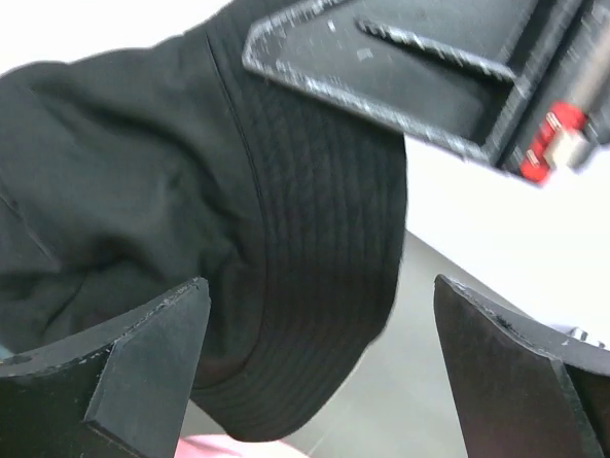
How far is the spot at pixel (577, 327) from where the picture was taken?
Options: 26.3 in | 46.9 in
26.3 in
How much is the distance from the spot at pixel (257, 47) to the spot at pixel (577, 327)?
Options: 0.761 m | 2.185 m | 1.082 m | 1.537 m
0.761 m
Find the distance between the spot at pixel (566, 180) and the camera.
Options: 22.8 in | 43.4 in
22.8 in
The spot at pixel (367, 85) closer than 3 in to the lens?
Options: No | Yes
No
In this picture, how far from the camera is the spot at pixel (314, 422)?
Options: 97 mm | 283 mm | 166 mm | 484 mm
484 mm
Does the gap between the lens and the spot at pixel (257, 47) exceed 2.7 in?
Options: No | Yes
Yes
